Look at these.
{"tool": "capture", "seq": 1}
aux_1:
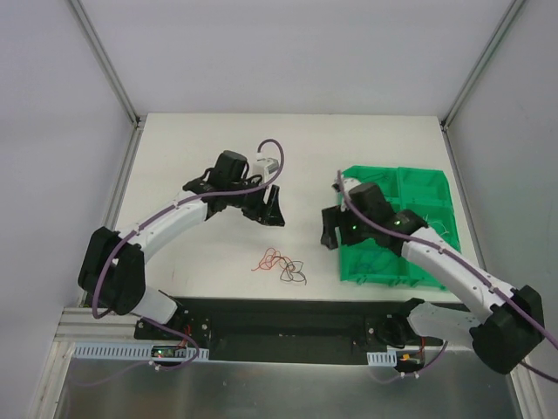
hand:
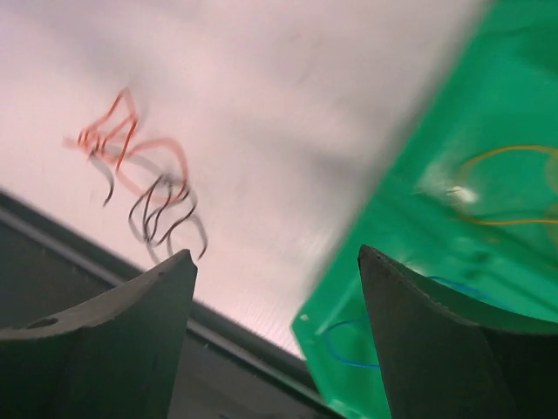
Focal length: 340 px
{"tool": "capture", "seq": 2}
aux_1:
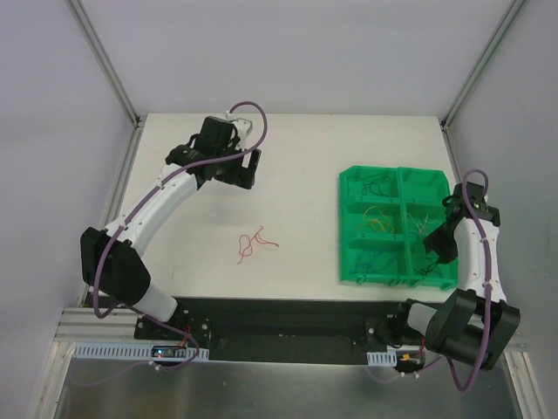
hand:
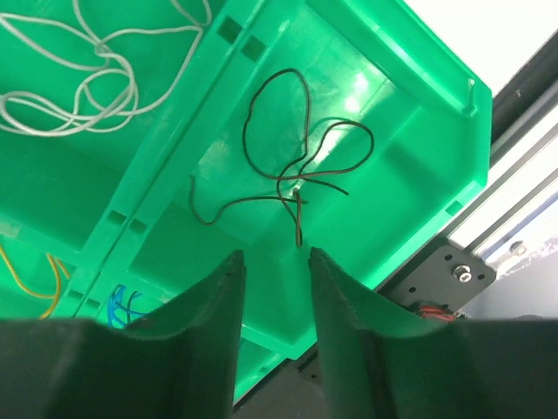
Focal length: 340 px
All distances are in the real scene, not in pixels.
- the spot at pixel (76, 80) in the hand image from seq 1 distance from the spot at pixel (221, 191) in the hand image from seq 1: 16 cm
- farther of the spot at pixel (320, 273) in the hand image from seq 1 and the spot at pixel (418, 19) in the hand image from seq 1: the spot at pixel (320, 273) in the hand image from seq 1
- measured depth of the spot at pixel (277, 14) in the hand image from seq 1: 24 cm
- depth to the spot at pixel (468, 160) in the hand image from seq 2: 16 cm
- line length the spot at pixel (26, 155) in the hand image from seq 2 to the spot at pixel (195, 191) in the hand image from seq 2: 9 cm
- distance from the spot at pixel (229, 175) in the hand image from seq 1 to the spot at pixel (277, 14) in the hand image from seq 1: 12 cm
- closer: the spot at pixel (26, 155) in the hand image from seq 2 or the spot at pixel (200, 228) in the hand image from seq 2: the spot at pixel (26, 155) in the hand image from seq 2
